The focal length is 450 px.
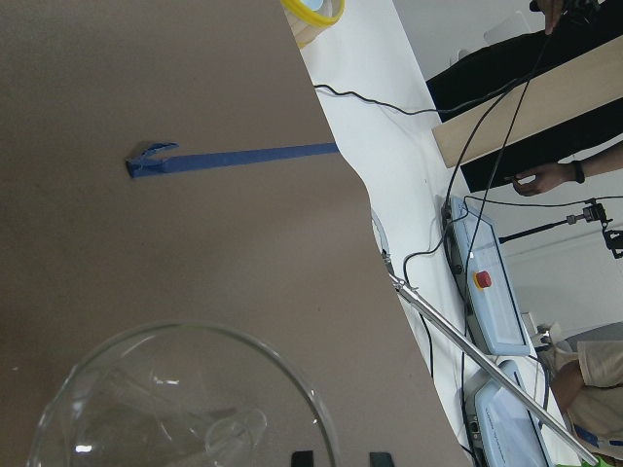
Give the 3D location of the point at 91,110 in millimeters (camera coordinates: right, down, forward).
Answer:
(-116, -66, 237)

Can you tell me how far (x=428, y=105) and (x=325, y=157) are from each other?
68.8cm

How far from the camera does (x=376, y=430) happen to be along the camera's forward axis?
1.092ft

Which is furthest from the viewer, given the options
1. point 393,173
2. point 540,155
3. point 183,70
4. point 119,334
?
point 540,155

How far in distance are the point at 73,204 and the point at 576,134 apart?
1316 mm

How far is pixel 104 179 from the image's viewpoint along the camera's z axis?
23.0cm

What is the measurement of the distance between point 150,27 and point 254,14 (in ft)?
0.41

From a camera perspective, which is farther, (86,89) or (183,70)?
(183,70)

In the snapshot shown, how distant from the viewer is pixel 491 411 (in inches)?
26.63

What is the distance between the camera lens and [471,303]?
0.78 m

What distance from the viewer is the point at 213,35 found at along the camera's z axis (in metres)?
0.33

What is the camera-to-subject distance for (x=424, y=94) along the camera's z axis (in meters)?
1.00

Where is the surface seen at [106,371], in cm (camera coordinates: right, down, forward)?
(-9.1, 6.1, 20.2)

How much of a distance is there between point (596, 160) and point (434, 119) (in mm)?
614

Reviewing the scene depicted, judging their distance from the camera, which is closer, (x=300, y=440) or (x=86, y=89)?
(x=86, y=89)

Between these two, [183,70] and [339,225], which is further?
[339,225]

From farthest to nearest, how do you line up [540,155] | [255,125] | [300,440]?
[540,155], [255,125], [300,440]

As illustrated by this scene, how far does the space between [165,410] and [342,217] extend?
219mm

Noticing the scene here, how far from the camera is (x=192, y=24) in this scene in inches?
12.60

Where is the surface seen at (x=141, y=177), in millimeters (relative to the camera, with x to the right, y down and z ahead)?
(-93, -32, 247)

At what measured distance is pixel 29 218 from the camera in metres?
0.20

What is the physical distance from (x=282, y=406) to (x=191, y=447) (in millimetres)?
67

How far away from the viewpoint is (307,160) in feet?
1.23
